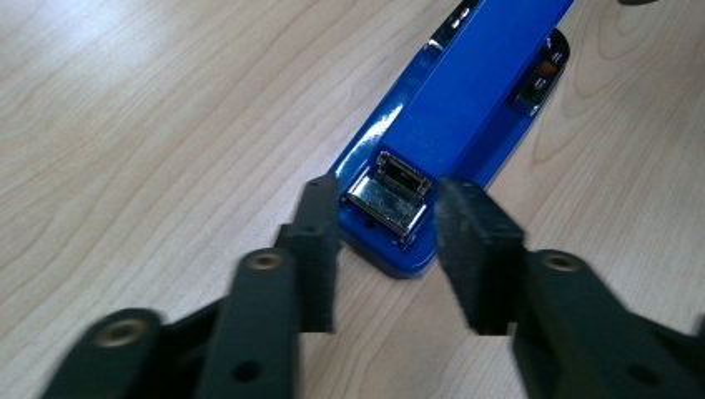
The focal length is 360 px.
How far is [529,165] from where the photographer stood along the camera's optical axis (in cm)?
15.2

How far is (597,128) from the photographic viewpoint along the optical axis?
0.161 metres

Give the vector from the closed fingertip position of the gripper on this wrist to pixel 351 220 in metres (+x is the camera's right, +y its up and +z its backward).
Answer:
(-0.010, 0.000, -0.012)

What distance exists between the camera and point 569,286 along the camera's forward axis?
63 mm

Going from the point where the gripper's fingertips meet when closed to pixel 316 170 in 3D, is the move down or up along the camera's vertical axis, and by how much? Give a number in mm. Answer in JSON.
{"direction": "up", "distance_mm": 19}

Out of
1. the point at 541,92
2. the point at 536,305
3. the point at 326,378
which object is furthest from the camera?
the point at 541,92

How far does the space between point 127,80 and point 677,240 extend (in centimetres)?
23.6

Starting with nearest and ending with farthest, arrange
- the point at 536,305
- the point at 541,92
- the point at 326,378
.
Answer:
the point at 536,305, the point at 326,378, the point at 541,92

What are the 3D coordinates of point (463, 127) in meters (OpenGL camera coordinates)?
(0.033, 0.022, -0.108)

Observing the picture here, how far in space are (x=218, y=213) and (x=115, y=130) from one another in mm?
56

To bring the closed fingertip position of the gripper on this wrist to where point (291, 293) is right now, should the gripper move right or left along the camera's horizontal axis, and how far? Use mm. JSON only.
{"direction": "left", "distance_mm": 20}

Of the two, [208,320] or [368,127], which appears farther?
[368,127]

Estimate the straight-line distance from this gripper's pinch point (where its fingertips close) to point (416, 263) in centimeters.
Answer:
2.1

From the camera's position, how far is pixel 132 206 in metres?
0.132

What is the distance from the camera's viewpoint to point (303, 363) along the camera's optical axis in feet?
0.388

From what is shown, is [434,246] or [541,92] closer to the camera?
[434,246]

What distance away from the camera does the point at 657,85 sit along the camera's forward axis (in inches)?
6.82

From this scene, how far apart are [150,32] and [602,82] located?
21.2 centimetres

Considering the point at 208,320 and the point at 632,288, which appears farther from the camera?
the point at 632,288

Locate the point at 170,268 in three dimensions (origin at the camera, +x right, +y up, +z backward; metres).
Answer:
(-0.064, -0.024, -0.126)

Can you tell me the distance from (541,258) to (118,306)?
128 mm

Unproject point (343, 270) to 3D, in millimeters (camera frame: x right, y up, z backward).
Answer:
(-3, -25, -130)

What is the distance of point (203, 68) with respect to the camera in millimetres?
156

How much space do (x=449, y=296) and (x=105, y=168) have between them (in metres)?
0.138

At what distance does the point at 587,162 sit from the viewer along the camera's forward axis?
15.5 cm

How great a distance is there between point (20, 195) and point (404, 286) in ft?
0.471

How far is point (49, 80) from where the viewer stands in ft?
0.487
